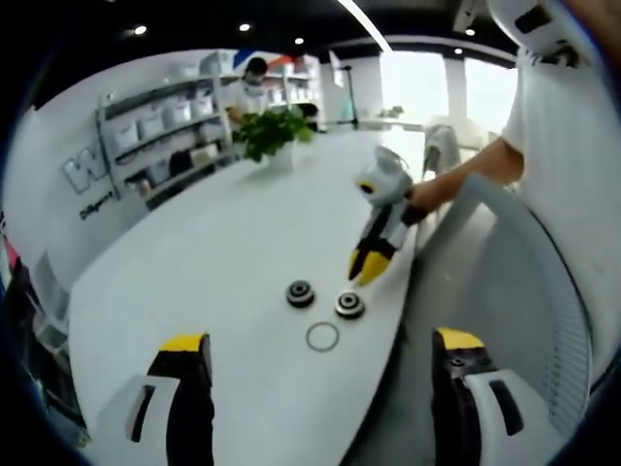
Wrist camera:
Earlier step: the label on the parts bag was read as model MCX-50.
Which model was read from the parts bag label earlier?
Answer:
The label was read as model MCX-50.
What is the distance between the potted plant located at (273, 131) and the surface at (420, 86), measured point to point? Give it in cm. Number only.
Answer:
471.4
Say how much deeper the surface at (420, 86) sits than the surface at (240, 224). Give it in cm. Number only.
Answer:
277.6
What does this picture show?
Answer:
It shows a bright room with a long white table holding a leafy plant, two small dark round parts and a thin ring, while someone holds a yellow-tipped gripper over the table and another person in a mask is in the background.
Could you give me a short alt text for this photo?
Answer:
A fisheye view of a white table with small round parts on it and a person reaching in with a hand-held gripper.
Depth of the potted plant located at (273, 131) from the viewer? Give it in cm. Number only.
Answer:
75.3
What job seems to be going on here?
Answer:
Someone seems to be using a hand-held gripper to handle small round parts on the table, perhaps to assemble them.
